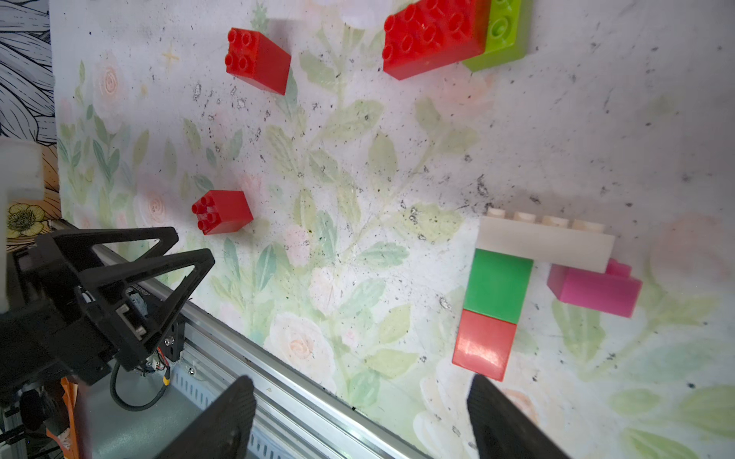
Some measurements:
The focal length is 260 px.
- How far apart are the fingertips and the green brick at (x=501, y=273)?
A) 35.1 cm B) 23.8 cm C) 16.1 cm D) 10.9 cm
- D)
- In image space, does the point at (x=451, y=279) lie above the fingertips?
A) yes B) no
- A)
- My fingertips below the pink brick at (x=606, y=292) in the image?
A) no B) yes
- B)
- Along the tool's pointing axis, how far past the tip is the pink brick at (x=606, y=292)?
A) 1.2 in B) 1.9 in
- B)
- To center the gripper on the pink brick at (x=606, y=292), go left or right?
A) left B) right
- B)
